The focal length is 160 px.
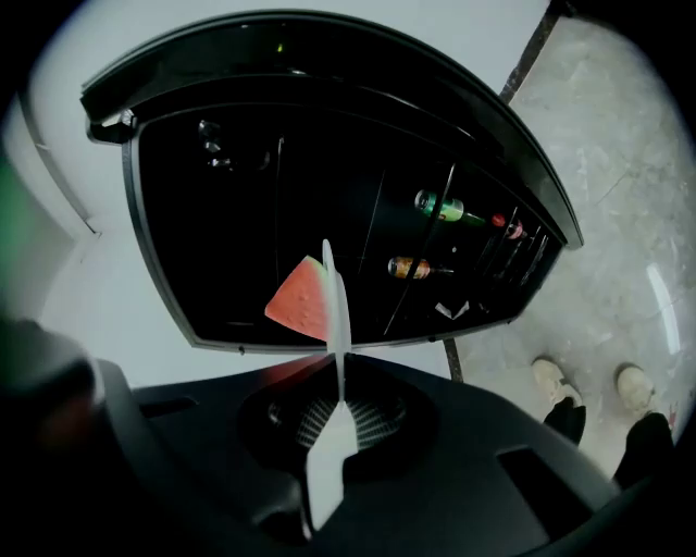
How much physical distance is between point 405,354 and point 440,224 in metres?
0.598

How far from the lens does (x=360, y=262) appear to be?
0.455m

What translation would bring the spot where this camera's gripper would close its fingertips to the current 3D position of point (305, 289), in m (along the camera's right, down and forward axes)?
(-0.032, -0.041, 0.038)

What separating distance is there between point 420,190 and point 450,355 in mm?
864

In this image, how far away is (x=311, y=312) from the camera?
0.139m

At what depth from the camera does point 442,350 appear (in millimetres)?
773

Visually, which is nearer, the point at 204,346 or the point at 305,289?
the point at 305,289

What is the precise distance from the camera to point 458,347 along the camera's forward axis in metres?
0.778

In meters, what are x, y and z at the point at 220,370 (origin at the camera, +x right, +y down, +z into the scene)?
(-0.500, 0.368, 0.496)

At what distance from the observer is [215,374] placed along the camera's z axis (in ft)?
1.581

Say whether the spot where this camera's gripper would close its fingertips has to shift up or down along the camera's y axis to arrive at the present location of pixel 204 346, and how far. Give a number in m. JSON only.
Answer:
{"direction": "down", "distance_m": 0.070}

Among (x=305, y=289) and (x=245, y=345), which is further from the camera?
(x=245, y=345)

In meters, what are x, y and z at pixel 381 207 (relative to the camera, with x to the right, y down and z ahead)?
(0.079, -0.165, 0.371)

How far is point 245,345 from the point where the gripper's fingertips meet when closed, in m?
0.221

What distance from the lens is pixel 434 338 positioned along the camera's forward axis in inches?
13.37

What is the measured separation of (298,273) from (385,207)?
307 mm

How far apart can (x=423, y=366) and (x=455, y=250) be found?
1.882 feet

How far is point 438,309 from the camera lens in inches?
15.30

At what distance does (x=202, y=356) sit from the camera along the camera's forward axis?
0.499 meters

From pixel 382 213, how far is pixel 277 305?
0.334 m

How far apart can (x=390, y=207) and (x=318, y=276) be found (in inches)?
12.14

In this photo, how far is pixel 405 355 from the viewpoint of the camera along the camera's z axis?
0.717 m

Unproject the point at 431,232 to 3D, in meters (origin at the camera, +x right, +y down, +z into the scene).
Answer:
(0.107, -0.057, 0.195)
